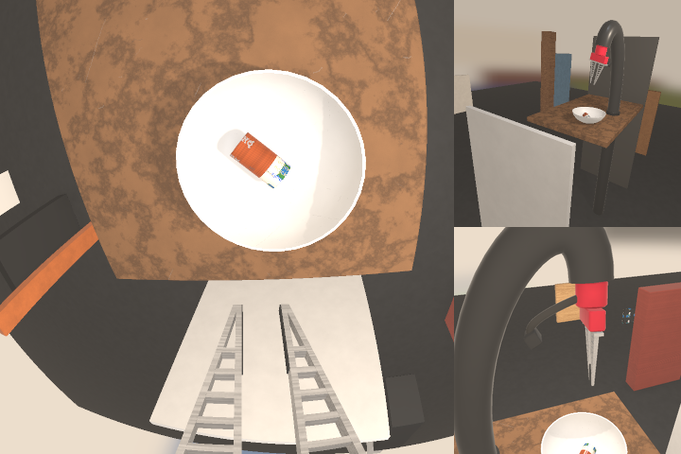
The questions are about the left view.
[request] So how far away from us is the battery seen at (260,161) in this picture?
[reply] 28.3 centimetres
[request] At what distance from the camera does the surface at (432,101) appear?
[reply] 85.5 centimetres
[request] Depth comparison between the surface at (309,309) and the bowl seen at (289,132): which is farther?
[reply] the surface at (309,309)
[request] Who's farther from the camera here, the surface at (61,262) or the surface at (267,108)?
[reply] the surface at (61,262)
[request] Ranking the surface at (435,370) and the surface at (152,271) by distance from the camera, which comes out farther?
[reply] the surface at (435,370)
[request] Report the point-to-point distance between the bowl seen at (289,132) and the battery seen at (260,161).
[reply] 5.1 centimetres
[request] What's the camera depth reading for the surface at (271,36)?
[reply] 24.7 centimetres
